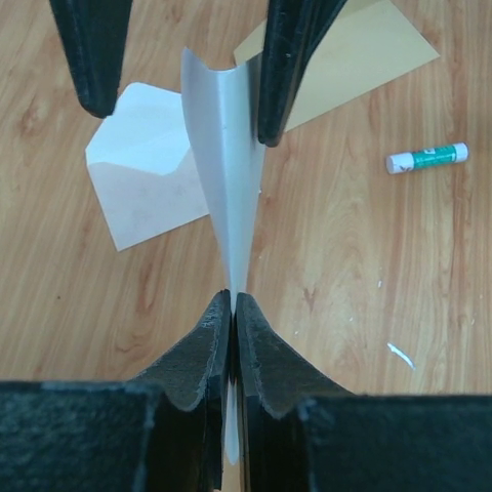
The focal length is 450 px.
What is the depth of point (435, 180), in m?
0.473
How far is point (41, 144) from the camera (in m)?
0.502
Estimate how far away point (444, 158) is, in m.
0.463
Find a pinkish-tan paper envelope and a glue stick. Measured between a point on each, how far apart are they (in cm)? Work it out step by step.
Pinkish-tan paper envelope: pixel (372, 48), depth: about 53.7 cm
Glue stick: pixel (439, 156), depth: about 46.2 cm
Offset in the image plane: about 15.4 cm
Depth offset = 53.7 - 46.2 = 7.5 cm
Distance = sqrt(offset in the image plane^2 + depth offset^2) = sqrt(15.4^2 + 7.5^2) = 17.1 cm
